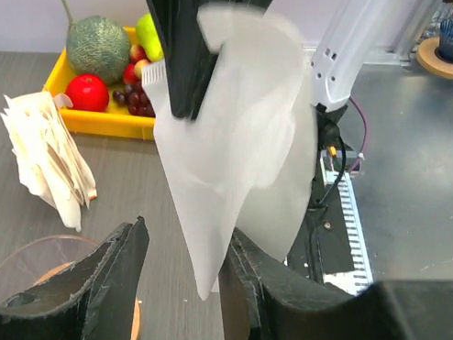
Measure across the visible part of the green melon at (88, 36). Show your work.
Actual size ≈ 10.3 cm
Opposite edges: (71, 67), (99, 16)
Size in pixels = sqrt((99 - 71)^2 + (67 - 16)^2) = 58 px
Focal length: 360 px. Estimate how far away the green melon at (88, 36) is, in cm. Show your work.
Distance from the camera = focal length * actual size / size in pixels = 360 * 10.3 / 58 = 63.9 cm
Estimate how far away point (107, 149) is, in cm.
62.8
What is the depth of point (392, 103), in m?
0.684
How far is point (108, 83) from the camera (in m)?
0.675
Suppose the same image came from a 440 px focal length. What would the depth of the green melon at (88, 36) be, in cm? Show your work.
Distance from the camera = focal length * actual size / size in pixels = 440 * 10.3 / 58 = 78.1 cm
